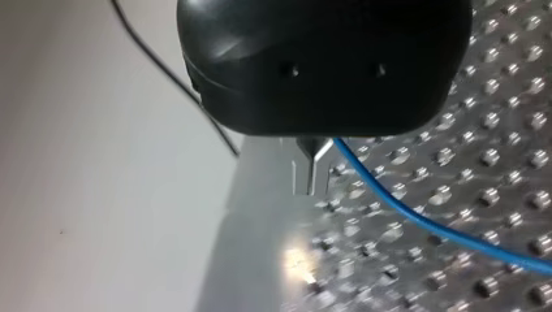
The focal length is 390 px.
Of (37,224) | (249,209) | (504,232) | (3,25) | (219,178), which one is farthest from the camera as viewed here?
(3,25)

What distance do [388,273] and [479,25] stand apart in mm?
149

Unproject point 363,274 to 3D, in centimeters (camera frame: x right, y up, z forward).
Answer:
(4.0, -5.1, 18.8)

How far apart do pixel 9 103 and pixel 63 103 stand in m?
0.07

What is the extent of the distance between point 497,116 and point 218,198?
159 mm

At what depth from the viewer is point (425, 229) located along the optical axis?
0.613ft

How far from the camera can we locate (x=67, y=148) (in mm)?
305

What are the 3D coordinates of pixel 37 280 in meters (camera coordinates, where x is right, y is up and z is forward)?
(-0.159, -0.073, 0.259)

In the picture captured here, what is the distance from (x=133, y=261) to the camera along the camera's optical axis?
0.24 metres

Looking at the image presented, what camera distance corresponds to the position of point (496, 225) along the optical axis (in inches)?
6.99

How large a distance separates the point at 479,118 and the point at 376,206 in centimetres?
6.8

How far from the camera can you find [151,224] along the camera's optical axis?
25.0 cm

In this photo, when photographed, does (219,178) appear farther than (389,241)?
Yes

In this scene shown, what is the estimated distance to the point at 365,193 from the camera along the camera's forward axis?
20.4 cm

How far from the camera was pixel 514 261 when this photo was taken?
6.52 inches

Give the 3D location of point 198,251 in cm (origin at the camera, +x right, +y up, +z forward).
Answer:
(-4.8, -4.8, 23.0)

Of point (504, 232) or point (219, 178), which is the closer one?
point (504, 232)

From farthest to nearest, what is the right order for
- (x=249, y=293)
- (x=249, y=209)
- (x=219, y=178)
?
1. (x=219, y=178)
2. (x=249, y=209)
3. (x=249, y=293)

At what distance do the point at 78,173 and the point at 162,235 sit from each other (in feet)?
0.31

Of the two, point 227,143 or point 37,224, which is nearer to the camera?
point 227,143

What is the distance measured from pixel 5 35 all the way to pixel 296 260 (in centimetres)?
39.8

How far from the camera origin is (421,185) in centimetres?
19.6

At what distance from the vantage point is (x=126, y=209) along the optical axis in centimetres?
26.2
